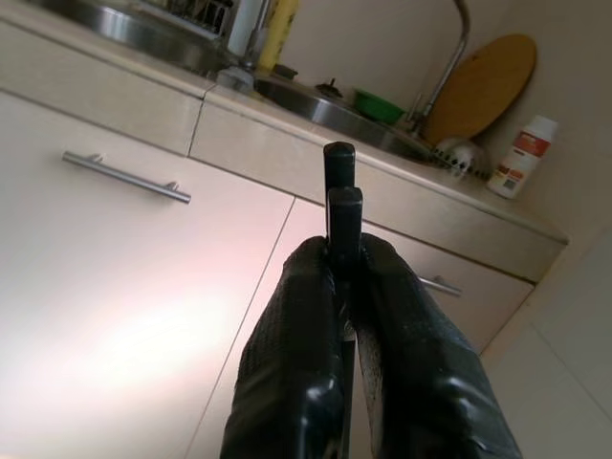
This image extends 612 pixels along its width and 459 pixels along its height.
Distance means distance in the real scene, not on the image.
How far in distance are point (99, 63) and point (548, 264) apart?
64.2 centimetres

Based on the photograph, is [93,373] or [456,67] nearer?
[93,373]

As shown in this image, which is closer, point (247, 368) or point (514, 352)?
point (247, 368)

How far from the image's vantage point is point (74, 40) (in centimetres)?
40.8

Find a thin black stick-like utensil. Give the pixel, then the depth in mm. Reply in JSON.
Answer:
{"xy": [340, 176], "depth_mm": 94}

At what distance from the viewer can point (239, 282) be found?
55.6cm

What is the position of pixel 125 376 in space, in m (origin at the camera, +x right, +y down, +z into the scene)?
(-0.296, 0.252, 0.628)

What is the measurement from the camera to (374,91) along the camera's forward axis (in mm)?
988

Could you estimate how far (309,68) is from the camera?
95.6 cm

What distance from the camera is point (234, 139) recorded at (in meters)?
0.461

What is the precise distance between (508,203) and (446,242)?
0.144 metres

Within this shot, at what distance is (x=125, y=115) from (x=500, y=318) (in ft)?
1.984

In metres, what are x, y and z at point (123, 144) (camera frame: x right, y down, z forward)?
(-0.218, -0.092, 0.458)

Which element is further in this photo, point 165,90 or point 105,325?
point 105,325

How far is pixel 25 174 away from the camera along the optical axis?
1.543ft

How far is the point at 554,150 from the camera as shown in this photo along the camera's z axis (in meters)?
0.641

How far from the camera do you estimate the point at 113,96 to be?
43.0 cm

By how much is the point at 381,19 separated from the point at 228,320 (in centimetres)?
76.8
